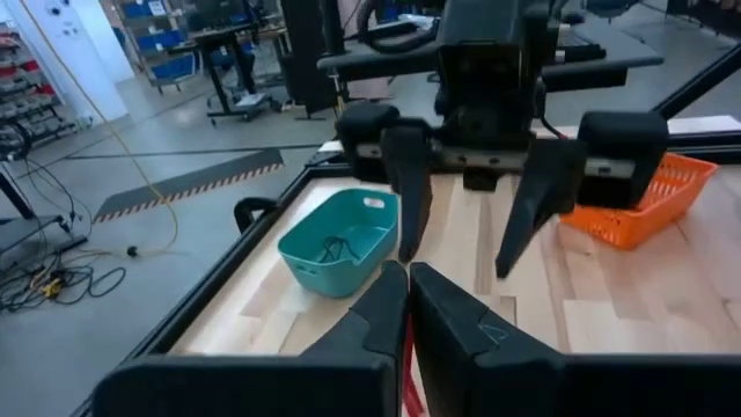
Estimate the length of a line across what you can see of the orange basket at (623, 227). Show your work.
Real span ≈ 15.4 cm
Opposite edges: (591, 235), (712, 164)
Apparent span = √((712 − 591)² + (235 − 164)²) = 140 px
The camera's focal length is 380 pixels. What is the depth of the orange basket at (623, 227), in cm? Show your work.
Depth = focal length × real span / apparent span = 380 × 15.4 / 140 = 41.8 cm
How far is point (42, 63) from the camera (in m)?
5.108
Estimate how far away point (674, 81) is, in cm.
283.0
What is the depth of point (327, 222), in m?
0.519
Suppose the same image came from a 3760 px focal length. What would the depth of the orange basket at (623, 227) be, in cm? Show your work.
Depth = focal length × real span / apparent span = 3760 × 15.4 / 140 = 413.6 cm
